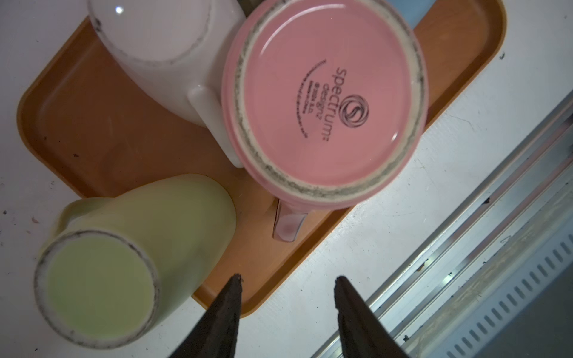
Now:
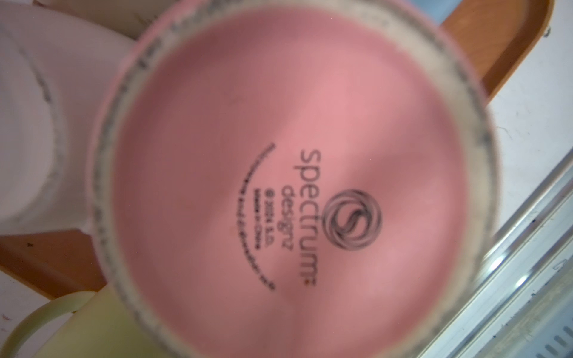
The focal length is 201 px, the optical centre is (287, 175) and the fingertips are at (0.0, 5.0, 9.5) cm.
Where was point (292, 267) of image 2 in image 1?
[318, 128]
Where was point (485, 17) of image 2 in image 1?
[459, 36]
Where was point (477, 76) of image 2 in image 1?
[451, 78]
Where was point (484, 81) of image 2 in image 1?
[456, 82]
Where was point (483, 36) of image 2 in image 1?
[457, 50]
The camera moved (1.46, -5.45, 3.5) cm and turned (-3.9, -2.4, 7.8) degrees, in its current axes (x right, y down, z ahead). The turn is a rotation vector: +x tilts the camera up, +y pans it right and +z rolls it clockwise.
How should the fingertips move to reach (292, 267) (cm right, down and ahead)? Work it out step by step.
Same point in image 1: (318, 128)
Lens distortion: small
Corrected for the turn = (318, 128) rotated by (3.9, 2.4, -7.8) degrees = (320, 108)
Parallax in y = 108 - 267 = -159 px
Pixels from centre = 108 - 175 = -67 px
Depth = (focal length · move down - pixels from centre · move ahead) / parallax = (201 · (-5.45) - (-67) · 3.5) / (-159) = (-1095.45 - (-234.5)) / (-159) = -860.95 / (-159) = 5.4 cm
Right of the camera ≈ 0.1 cm
Down from the camera ≈ 2.3 cm
From the fingertips = (right, down, depth) - fingertips = (0.1, 2.3, 5.4) - (0.0, 5.0, 9.5) = (0.1, -2.7, -4.1) cm
If I closed now, would that point be between the fingertips? no
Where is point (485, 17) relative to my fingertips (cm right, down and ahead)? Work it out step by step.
Same point in image 1: (459, 36)
Lens distortion: small
Corrected for the turn = (459, 36) rotated by (3.9, 2.4, -7.8) degrees = (461, -16)
Parallax in y = -16 - 17 = -33 px
Pixels from centre = -16 - 175 = -191 px
Depth = (focal length · move down - pixels from centre · move ahead) / parallax = (201 · (-5.45) - (-191) · 3.5) / (-33) = (-1095.45 - (-668.5)) / (-33) = -426.95 / (-33) = 12.9 cm
Right of the camera ≈ 12.8 cm
Down from the camera ≈ -9.6 cm
From the fingertips = (right, down, depth) - fingertips = (12.8, -9.6, 12.9) - (0.0, 5.0, 9.5) = (12.8, -14.6, 3.4) cm
If I closed now, would that point be between the fingertips? no
